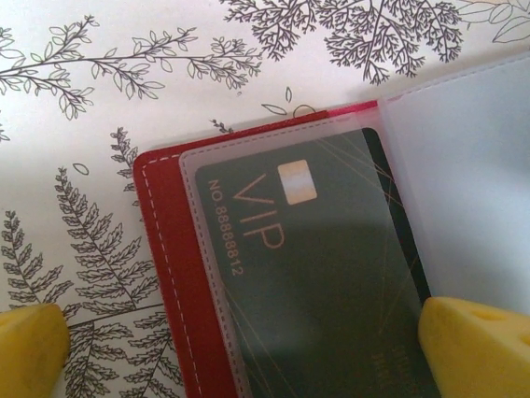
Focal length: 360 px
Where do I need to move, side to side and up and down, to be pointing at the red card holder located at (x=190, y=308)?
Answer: The move is 13 mm left and 4 mm up.
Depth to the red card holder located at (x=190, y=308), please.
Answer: About 91 mm.
